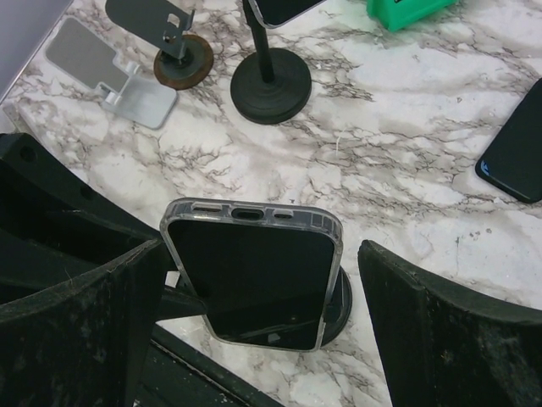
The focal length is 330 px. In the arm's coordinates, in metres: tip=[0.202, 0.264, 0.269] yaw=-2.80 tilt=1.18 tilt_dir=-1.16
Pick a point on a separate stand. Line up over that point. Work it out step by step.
Separate stand: at (155, 23)
Spot straight below the gripper: (260, 249)
Offset right in the image ~ -0.167 m
Offset up in the image ~ 0.319 m
Image right, in the arm's axes = (cos(yaw), sin(yaw)) = (cos(-2.80), sin(-2.80)) = (-0.942, -0.335)
Image up, in the arm's axes = (-sin(yaw), cos(yaw)) = (0.335, -0.942)
Move = offset right * image right + offset up * image up = -0.167 * (-0.942, -0.335) + 0.319 * (0.335, -0.942) = (0.264, -0.245) m
Goal = tip + move = (0.202, 0.264) + (0.264, -0.245) = (0.466, 0.019) m
Length of the move = sqrt(0.264**2 + (-0.245)**2) = 0.360 m
Already lined up (within 0.02 m)? 0.360 >= 0.02, so no
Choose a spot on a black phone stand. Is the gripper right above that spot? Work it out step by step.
Black phone stand: at (272, 82)
Spot straight below the gripper: (260, 249)
Offset right in the image ~ -0.032 m, ignoring height (the point only appears right of the landing spot because of the viewpoint)
Offset up in the image ~ 0.262 m
Image right, in the arm's axes = (cos(yaw), sin(yaw)) = (cos(-2.80), sin(-2.80)) = (-0.942, -0.335)
Image up, in the arm's axes = (-sin(yaw), cos(yaw)) = (0.335, -0.942)
Move = offset right * image right + offset up * image up = -0.032 * (-0.942, -0.335) + 0.262 * (0.335, -0.942) = (0.118, -0.236) m
Goal = tip + move = (0.202, 0.264) + (0.118, -0.236) = (0.320, 0.028) m
Length of the move = sqrt(0.118**2 + (-0.236)**2) = 0.264 m
Lined up (within 0.02 m)? 0.264 >= 0.02, so no
